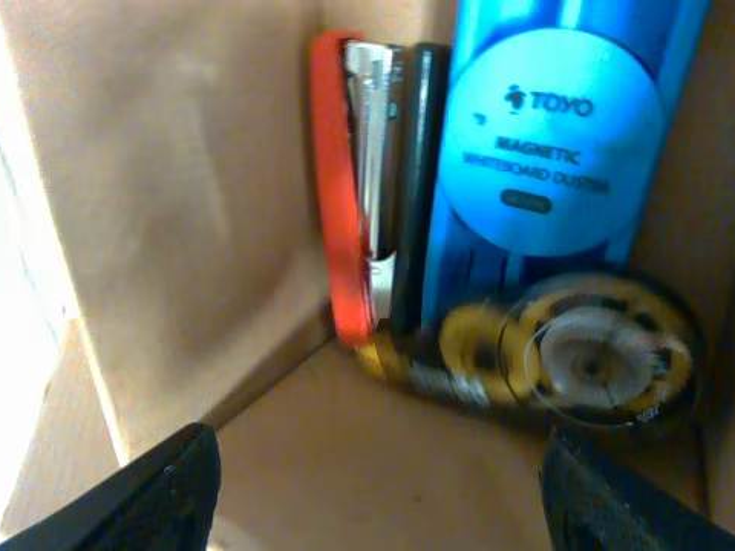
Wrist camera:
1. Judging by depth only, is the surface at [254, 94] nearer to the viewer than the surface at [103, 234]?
No.
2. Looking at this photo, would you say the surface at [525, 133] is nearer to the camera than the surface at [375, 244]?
Yes.
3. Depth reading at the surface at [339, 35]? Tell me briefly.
I'd say 5.7 inches.
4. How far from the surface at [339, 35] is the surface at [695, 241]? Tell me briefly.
roughly 4.5 inches
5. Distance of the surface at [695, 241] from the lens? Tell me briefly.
Around 5.1 inches.
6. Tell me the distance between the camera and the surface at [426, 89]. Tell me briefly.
Around 5.3 inches.
